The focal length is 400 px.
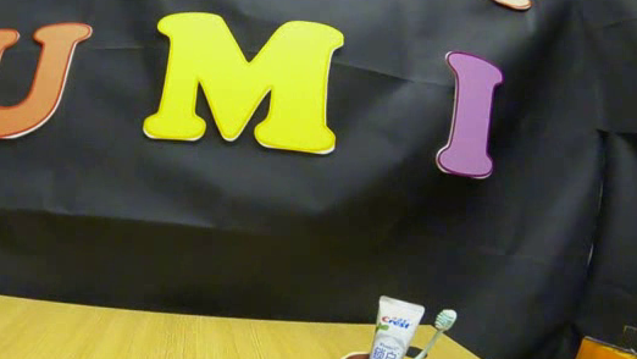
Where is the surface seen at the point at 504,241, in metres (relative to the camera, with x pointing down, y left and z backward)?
(0.126, -0.423, -0.802)

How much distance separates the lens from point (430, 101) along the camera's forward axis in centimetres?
74.9

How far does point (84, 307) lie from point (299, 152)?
487 millimetres

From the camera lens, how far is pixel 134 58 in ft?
1.947

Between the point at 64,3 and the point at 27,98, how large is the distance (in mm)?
226

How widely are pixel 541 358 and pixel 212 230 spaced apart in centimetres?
93.6

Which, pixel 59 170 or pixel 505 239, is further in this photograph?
pixel 505 239

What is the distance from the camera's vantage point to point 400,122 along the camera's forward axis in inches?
28.71

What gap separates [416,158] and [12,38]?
793 mm

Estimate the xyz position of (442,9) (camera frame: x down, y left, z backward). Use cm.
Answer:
(-44.7, -29.6, -77.6)

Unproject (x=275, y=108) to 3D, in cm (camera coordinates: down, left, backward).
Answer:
(-14.0, 6.8, -65.7)

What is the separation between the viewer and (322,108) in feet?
2.247

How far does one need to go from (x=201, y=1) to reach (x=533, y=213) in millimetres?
846

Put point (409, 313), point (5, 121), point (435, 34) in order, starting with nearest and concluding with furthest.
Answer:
point (409, 313), point (5, 121), point (435, 34)

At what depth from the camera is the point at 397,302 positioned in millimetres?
380

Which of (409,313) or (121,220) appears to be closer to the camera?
(409,313)

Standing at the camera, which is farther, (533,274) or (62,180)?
(533,274)

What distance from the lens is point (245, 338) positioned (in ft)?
1.841

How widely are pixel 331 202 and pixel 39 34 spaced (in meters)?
0.635

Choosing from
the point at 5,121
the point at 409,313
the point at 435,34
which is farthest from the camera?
the point at 435,34

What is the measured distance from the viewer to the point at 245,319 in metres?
0.634

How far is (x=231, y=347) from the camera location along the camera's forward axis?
51.9 centimetres

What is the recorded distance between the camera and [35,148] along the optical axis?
0.528 meters
